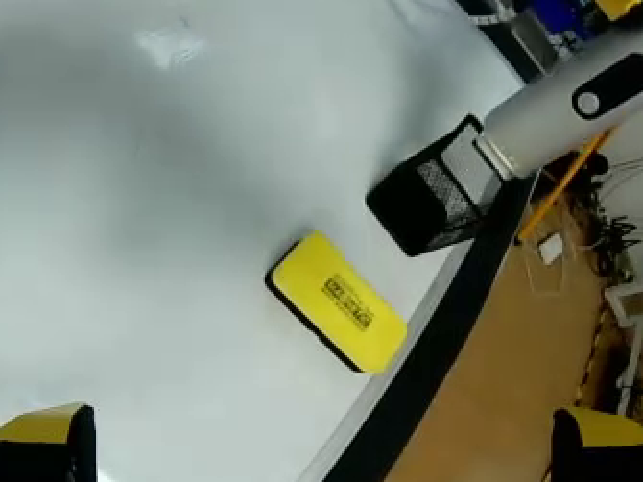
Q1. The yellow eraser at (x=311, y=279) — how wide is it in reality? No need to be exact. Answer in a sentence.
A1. Side to side, the width of the yellow eraser at (x=311, y=279) is about 2 inches.

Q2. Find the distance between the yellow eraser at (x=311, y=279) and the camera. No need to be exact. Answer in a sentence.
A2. From the lens, the yellow eraser at (x=311, y=279) is about 11 inches away.

